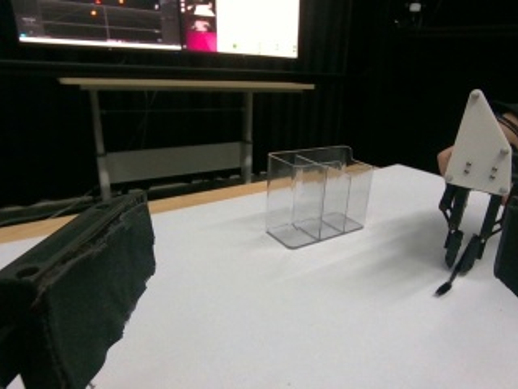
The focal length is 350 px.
Would you mind estimating how wide the organizer is? Tell me briefly.
132 mm wide.
distance from camera to the organizer? Tell me briefly.
Maybe 397 mm.
